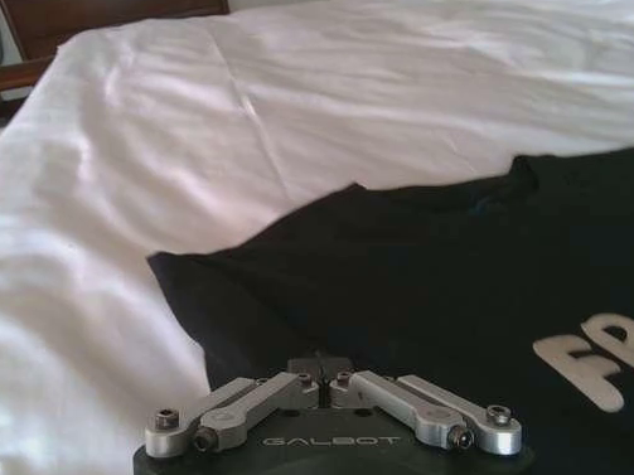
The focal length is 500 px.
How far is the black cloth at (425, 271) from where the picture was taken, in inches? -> approximately 13.0 inches
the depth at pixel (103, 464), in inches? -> approximately 8.7 inches
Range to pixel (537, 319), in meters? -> approximately 0.289 meters
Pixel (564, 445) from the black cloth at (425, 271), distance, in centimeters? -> approximately 13.9 centimeters
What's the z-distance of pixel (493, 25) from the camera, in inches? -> approximately 33.4 inches
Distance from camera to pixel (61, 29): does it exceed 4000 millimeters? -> no
